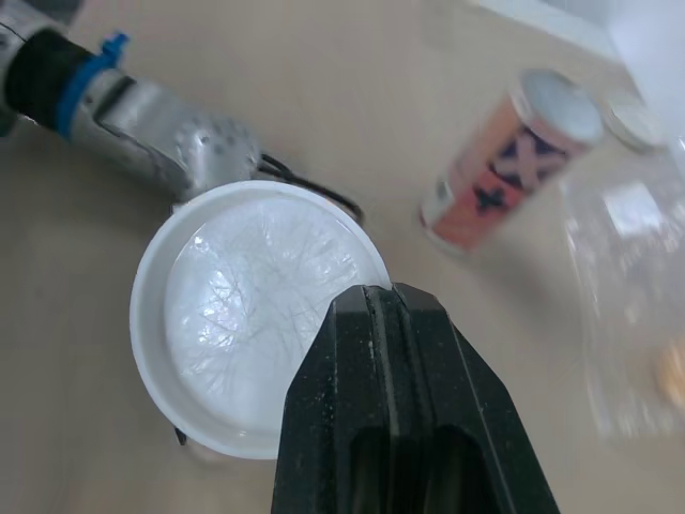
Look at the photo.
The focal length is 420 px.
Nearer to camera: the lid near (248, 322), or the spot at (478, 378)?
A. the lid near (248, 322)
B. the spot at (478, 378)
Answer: B. the spot at (478, 378)
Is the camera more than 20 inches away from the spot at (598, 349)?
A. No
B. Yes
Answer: A. No
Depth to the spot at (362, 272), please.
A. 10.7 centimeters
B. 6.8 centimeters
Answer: A. 10.7 centimeters
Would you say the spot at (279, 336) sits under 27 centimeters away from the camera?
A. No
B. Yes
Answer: B. Yes
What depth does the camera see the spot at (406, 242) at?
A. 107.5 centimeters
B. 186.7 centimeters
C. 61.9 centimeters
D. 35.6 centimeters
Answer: D. 35.6 centimeters
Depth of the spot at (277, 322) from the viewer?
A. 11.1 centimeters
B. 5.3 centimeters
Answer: A. 11.1 centimeters
